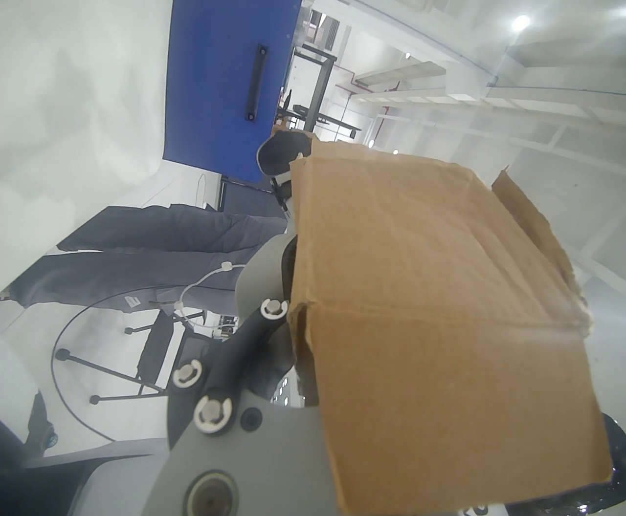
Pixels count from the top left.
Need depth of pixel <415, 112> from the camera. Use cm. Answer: 602.6
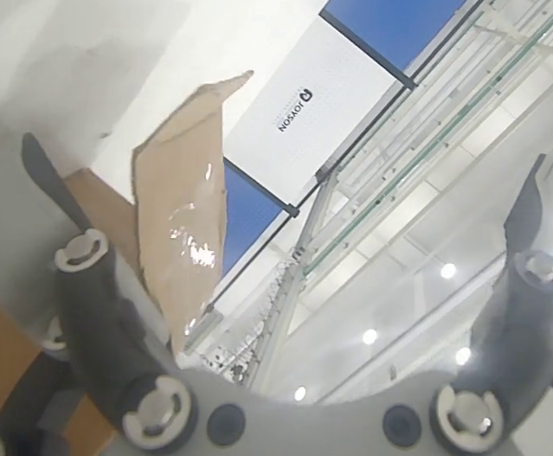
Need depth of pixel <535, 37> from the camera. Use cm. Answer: 448.7
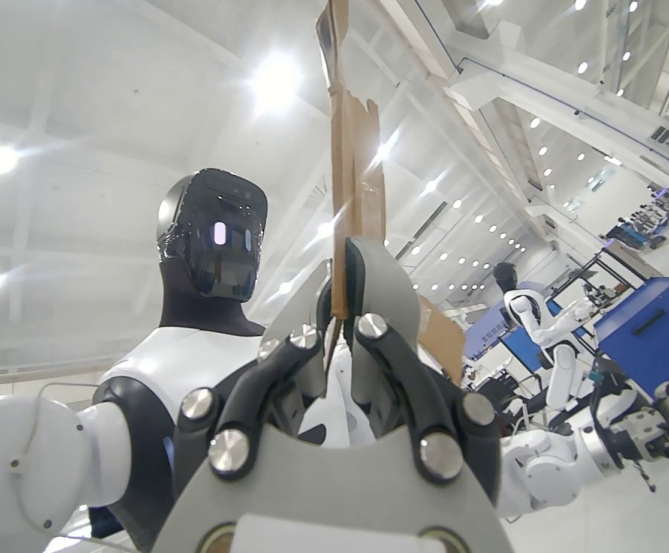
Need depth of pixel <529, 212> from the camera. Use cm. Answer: 749.6
